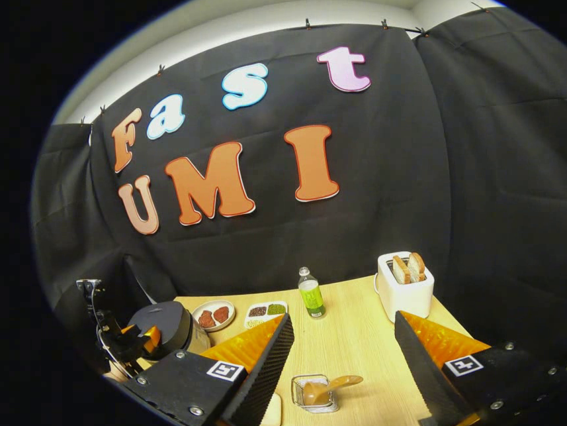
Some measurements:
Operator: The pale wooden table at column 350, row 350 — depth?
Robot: 43.1 cm
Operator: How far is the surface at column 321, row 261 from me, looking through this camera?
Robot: 85.1 cm
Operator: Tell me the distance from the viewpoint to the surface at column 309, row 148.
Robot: 74.5 cm
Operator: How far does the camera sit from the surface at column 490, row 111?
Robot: 37.8 cm
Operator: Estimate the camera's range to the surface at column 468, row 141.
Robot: 53.5 cm
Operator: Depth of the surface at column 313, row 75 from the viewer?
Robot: 66.5 cm
